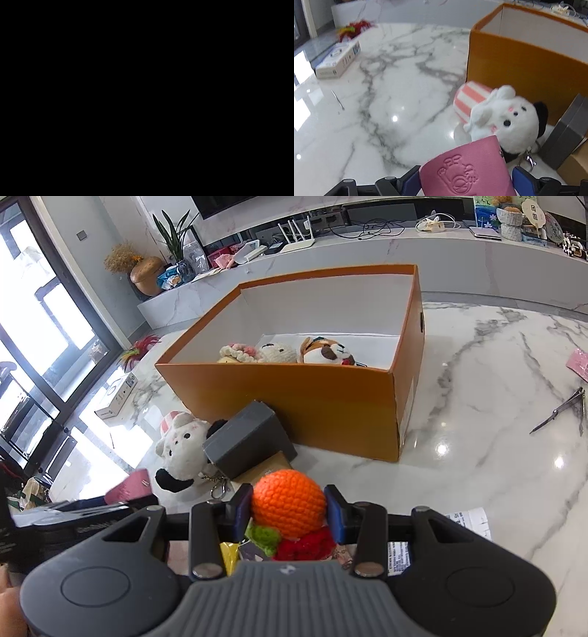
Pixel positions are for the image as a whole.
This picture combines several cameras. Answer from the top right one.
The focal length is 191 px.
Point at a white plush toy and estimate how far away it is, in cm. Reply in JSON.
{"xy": [504, 117], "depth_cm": 19.8}
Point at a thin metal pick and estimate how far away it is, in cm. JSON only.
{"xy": [337, 99], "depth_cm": 29.1}
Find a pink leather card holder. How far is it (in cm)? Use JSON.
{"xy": [468, 180], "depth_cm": 13.4}
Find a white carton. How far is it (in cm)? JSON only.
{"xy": [338, 59], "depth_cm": 32.8}
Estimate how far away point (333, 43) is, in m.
1.406
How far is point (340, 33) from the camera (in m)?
0.473
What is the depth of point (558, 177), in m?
0.221
